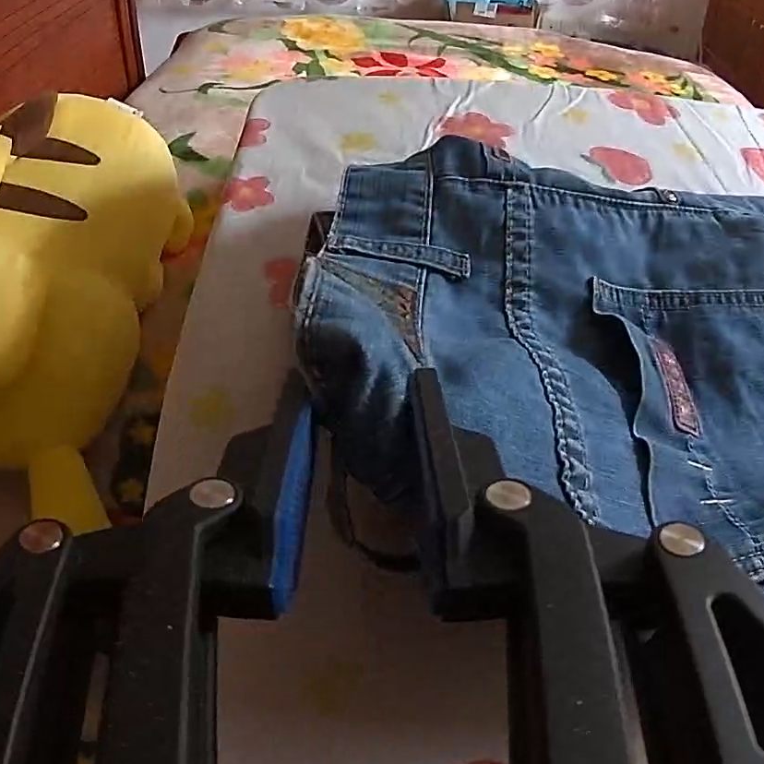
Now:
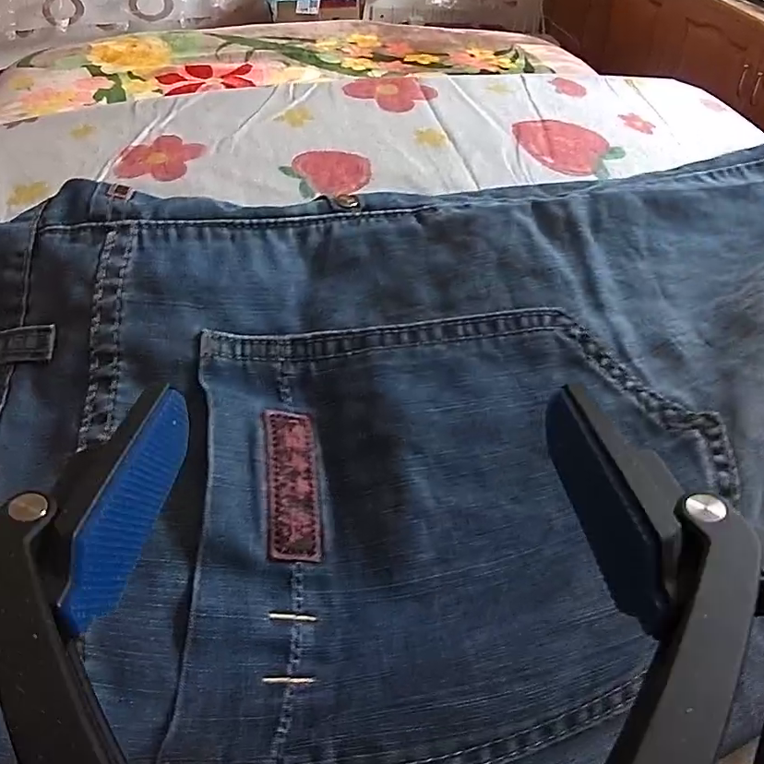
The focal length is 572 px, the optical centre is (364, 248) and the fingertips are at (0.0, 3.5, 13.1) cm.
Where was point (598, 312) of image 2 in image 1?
out of view
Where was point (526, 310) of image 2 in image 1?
out of view
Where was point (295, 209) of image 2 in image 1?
[637, 195]
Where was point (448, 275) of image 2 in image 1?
[744, 258]
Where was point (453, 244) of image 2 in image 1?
[744, 238]
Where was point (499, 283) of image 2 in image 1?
out of view
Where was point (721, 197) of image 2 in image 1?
out of view
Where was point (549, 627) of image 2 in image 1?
out of view
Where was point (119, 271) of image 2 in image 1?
[525, 223]
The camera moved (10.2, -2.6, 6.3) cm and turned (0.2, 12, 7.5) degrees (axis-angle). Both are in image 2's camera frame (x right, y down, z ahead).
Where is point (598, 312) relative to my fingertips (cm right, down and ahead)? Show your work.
In image 1: out of view, so can't triangulate
Depth by eye ≈ 20.1 cm
Right of the camera ≈ 8.8 cm
Down from the camera ≈ 2.4 cm
Offset = (right, down, depth) − fingertips = (8.8, 2.4, 20.1) − (0.0, 3.5, 13.1) = (8.8, -1.1, 7.0) cm
If I closed now, would that point be between the fingertips? no
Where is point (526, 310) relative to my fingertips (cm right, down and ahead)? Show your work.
In image 1: out of view, so can't triangulate
Depth by eye ≈ 19.7 cm
Right of the camera = (x − centre x) × depth ÷ focal length = (526 − 364) × 19.7 ÷ 572 = 5.6 cm
Down from the camera = (y − centre y) × depth ÷ focal length = (310 − 248) × 19.7 ÷ 572 = 2.1 cm
Offset = (right, down, depth) − fingertips = (5.6, 2.1, 19.7) − (0.0, 3.5, 13.1) = (5.6, -1.4, 6.6) cm
If I closed now, would that point be between the fingertips? no
